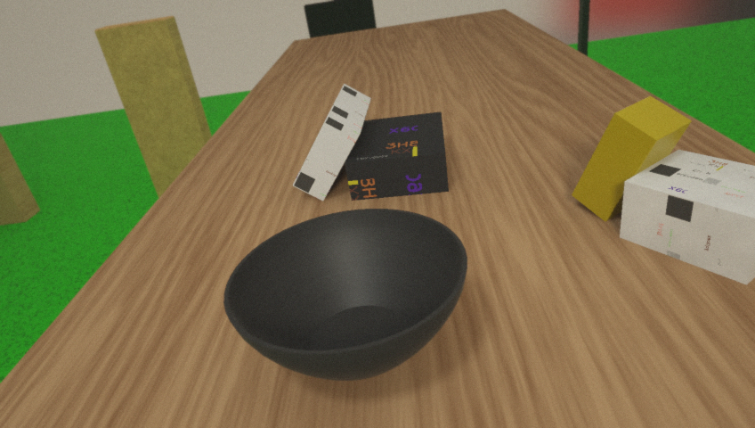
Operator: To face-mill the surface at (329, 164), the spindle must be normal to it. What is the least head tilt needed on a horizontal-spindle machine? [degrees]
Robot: Approximately 0 deg
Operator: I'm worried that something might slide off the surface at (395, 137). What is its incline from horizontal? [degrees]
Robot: Approximately 0 deg
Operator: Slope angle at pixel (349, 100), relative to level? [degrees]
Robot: Approximately 36 deg
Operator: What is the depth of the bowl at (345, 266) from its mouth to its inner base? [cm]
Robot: Approximately 5 centimetres
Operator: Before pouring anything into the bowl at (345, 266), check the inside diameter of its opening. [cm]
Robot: Approximately 13 centimetres
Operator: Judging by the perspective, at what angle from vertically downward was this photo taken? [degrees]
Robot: Approximately 62 deg
